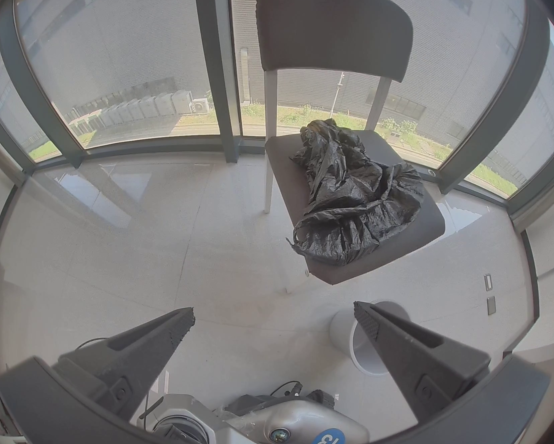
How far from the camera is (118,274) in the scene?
1.998 ft

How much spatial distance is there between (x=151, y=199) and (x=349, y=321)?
104.5 cm

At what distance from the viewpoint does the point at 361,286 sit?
68.7 cm

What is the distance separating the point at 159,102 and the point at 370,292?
143.4 centimetres

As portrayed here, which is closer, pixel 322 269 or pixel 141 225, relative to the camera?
pixel 322 269

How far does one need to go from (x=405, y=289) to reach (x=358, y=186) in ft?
2.310

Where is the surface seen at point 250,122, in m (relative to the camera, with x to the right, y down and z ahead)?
(-0.139, -0.548, 0.868)

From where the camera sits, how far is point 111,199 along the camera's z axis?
776 millimetres

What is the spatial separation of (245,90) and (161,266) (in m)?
0.910

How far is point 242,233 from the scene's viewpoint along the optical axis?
759mm

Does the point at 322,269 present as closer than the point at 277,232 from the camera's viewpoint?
Yes

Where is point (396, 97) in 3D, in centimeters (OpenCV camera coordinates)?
(60.5, -61.4, 65.1)

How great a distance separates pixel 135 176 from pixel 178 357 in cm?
102.0

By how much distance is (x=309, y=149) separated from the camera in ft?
1.083

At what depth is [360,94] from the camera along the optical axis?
2.228ft

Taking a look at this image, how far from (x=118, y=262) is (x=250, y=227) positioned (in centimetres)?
68.2

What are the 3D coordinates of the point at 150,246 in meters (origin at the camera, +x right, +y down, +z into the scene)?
(-0.588, 0.116, 0.690)

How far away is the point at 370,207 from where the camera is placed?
10.87 inches

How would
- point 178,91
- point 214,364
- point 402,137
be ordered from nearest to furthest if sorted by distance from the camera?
point 214,364
point 178,91
point 402,137

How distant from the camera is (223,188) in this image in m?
0.859

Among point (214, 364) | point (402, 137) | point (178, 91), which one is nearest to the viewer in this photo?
point (214, 364)

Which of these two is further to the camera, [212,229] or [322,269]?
[212,229]

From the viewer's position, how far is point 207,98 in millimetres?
737
